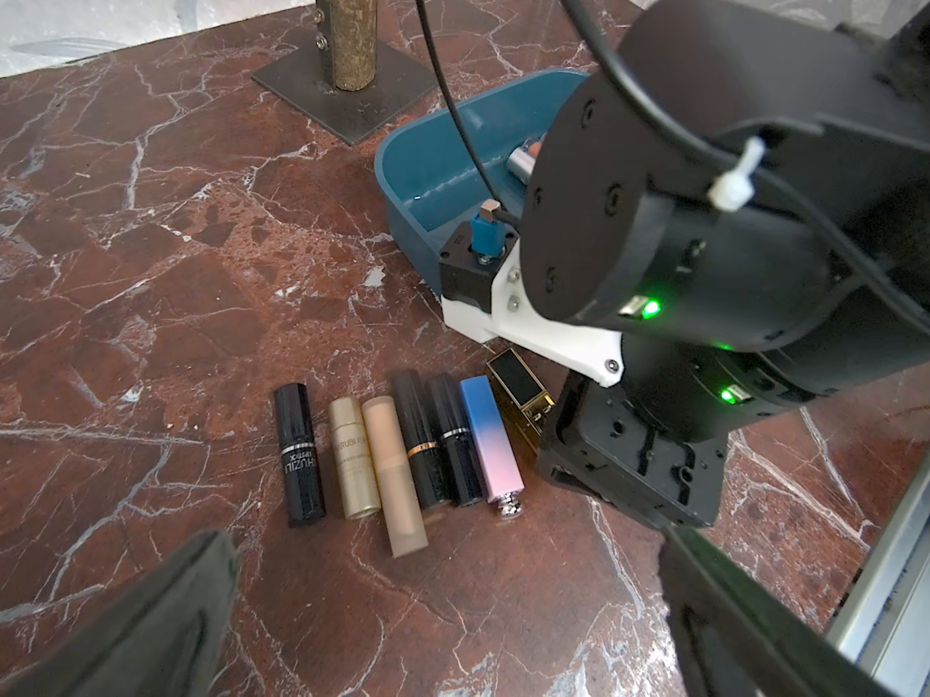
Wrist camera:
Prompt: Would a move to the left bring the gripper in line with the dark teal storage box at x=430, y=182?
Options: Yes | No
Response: Yes

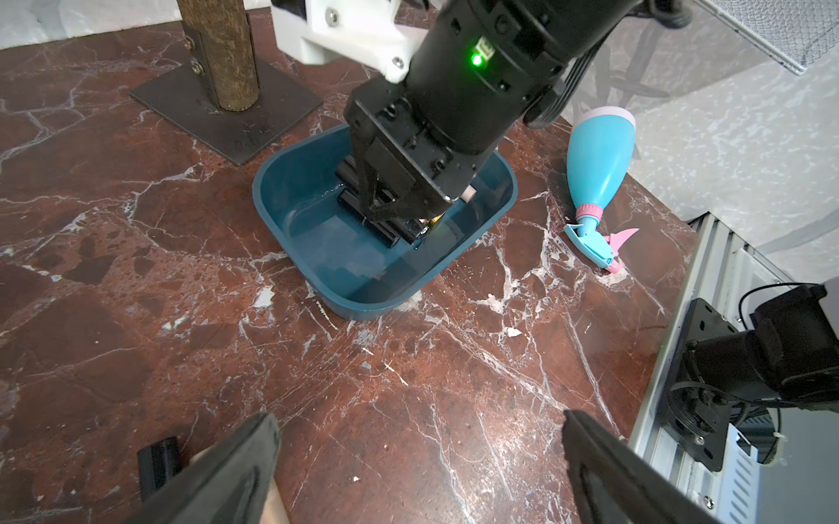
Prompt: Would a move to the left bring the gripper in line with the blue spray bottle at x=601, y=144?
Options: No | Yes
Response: No

